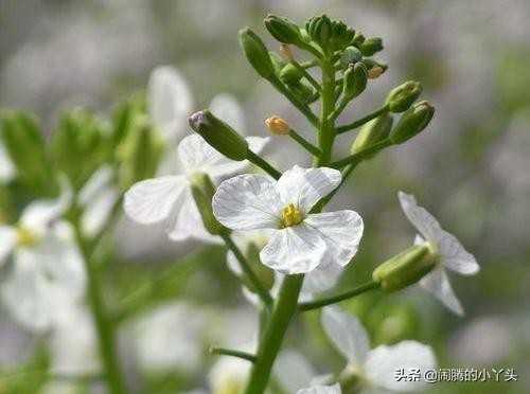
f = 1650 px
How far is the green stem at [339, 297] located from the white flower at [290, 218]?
1.5 cm
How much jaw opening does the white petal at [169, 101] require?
0.8 cm
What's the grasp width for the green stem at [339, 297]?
0.1 cm
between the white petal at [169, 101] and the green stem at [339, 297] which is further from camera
The white petal
